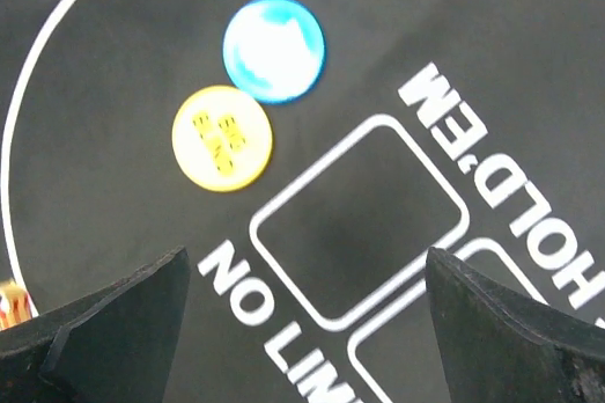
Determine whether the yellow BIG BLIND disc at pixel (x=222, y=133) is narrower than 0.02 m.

nope

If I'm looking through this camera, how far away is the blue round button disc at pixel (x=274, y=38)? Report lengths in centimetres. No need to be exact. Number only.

22

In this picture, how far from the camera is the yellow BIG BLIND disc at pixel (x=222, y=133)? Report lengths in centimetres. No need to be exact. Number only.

23

